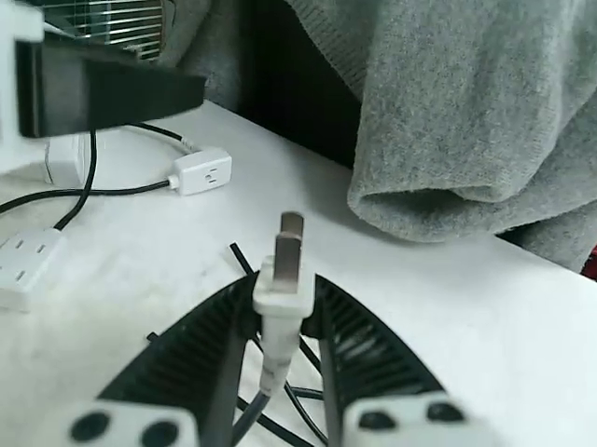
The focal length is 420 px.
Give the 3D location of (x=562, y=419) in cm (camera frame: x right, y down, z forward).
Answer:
(18.5, 13.8, 29.1)

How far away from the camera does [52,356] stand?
0.769ft

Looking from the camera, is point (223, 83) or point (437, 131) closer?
point (437, 131)

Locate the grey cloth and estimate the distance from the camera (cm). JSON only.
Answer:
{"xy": [466, 122], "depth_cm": 29.2}

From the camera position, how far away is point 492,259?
419 millimetres

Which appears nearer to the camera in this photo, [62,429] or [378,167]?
[62,429]

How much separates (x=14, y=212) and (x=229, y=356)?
285 millimetres

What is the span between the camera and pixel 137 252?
309mm

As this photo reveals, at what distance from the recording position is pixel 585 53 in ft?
0.91

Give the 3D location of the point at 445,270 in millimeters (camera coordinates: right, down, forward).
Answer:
(138, 46, 386)

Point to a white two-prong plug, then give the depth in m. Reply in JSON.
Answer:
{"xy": [281, 280], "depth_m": 0.116}

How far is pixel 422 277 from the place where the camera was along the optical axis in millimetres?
369

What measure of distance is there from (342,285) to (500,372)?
0.421 feet

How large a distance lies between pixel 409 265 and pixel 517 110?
15.7 centimetres

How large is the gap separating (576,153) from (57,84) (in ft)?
1.08

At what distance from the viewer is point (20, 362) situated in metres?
0.23

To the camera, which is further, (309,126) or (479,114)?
(309,126)

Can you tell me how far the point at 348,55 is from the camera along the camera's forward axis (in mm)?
377

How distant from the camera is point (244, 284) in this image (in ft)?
0.41
